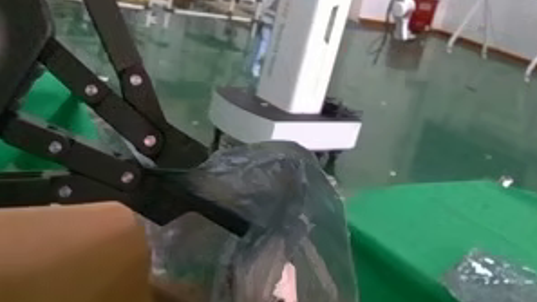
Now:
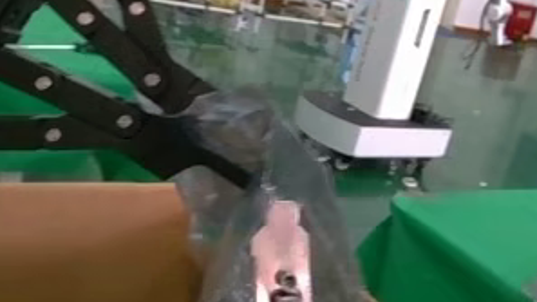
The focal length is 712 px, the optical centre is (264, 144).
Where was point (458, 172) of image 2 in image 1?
[368, 163]
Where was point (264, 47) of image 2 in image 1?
[175, 42]
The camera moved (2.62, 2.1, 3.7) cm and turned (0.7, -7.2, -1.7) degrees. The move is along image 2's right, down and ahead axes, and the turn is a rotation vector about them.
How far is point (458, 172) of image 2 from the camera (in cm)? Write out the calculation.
Same point in image 1: (368, 163)
Lens distortion: small
Corrected for the turn = (368, 163) rotated by (-0.7, 7.2, 1.7) degrees = (461, 177)
Shift in y = 177 - 172 = 5 px, too small to triangulate
Depth ≈ 363.1 cm
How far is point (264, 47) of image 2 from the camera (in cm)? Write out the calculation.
Same point in image 1: (175, 42)
Lens distortion: small
Corrected for the turn = (175, 42) rotated by (-0.7, 7.2, 1.7) degrees = (268, 50)
Shift in x = 268 - 264 = 4 px, too small to triangulate
Depth ≈ 520.4 cm
